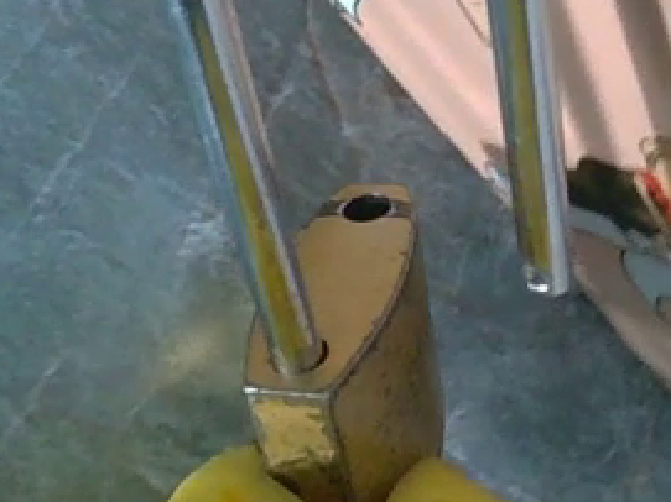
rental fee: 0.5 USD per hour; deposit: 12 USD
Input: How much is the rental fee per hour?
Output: 0.5 USD
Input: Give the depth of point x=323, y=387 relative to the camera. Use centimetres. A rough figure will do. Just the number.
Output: 8
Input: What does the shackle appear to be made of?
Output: Shiny metal
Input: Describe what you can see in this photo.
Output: A worn, brass-coloured padlock is held at the bottom of the view between two yellow tips, with one leg of its shiny shackle in the body and the other out in the open. Behind it is a grey-green surface with pale streaks. A shiny, pinkish sheet or wrapper lies at the upper right.
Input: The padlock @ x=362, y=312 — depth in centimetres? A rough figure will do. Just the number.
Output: 9
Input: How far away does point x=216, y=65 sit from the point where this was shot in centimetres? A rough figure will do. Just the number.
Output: 6
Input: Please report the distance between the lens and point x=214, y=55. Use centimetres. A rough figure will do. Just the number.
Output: 6
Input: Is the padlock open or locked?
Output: It is open, with one end of the shackle out of its hole.
